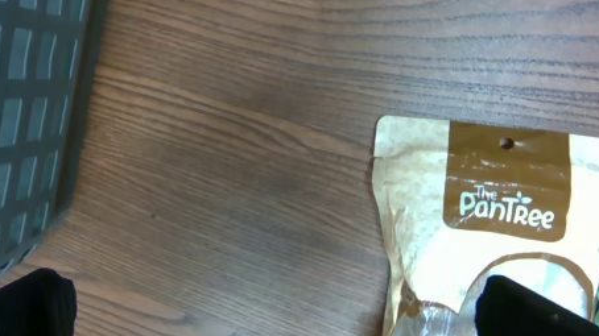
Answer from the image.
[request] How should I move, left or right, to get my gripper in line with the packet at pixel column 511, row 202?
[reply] right
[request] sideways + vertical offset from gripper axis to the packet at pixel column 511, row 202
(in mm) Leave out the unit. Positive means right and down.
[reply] [139, 67]
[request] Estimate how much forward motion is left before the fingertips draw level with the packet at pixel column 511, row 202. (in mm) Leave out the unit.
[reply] 136
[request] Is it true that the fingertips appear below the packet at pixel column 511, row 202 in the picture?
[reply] yes
